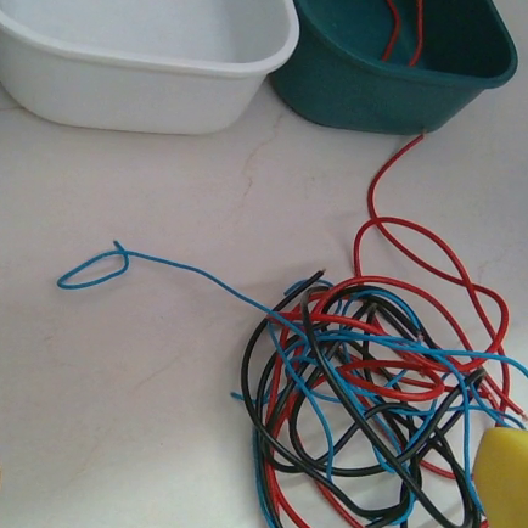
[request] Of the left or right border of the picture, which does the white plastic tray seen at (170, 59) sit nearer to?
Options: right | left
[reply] left
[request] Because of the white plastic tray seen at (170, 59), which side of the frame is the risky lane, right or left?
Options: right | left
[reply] left
